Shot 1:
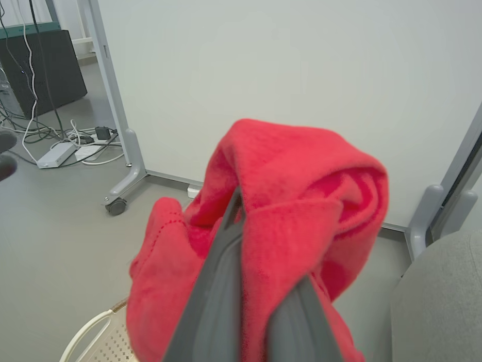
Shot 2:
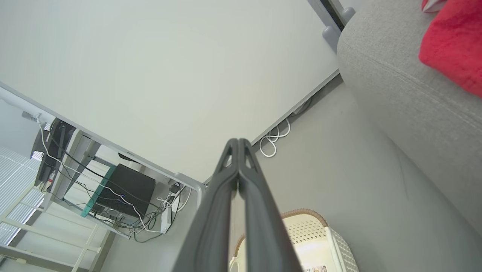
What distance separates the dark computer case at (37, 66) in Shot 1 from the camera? Approx. 60in
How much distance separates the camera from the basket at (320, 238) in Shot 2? Approx. 19in
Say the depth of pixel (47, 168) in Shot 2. Approx. 42in
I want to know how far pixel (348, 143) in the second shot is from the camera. Approx. 24in
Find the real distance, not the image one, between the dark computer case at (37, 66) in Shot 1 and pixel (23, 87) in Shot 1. Approx. 6in
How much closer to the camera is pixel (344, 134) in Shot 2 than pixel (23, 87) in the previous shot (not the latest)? 33in
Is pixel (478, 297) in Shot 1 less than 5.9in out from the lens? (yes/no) No
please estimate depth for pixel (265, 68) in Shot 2 Approx. 28in
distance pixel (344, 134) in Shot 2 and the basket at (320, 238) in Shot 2 Approx. 14in
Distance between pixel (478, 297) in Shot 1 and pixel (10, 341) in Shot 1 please Approx. 35in
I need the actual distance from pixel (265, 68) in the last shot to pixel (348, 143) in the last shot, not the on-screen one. Approx. 16in
